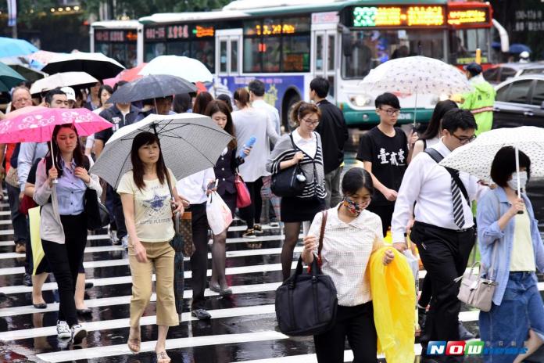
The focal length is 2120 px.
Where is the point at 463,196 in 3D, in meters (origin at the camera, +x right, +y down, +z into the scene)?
(1.37, 0.11, 15.15)

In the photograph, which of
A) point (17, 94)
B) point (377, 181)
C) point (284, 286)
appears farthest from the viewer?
point (17, 94)

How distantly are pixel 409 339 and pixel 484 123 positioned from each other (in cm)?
1923

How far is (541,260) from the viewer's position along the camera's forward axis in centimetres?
1362

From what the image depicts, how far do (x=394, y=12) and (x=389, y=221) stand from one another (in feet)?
90.2

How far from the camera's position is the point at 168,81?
2067 cm

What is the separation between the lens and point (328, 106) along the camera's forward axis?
2289cm

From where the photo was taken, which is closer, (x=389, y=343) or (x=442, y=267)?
(x=389, y=343)

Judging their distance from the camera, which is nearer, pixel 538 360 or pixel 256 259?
pixel 538 360

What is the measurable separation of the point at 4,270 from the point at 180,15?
36777 mm

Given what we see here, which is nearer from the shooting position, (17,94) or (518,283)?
(518,283)

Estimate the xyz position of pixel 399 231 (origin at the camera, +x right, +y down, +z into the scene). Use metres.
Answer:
(0.91, 0.36, 15.16)

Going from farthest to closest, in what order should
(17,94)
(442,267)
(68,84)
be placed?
(68,84)
(17,94)
(442,267)

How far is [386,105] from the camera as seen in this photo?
18406 mm

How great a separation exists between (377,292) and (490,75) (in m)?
42.1

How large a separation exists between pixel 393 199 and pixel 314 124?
4.05ft

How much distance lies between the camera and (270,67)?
53.2m

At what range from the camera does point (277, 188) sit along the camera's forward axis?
1930 centimetres

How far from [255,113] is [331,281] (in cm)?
1388

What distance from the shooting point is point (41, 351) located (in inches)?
682

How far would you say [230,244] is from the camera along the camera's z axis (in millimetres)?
27375

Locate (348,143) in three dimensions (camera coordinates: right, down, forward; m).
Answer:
(1.83, -0.90, 50.28)

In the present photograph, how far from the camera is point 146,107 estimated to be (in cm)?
2470
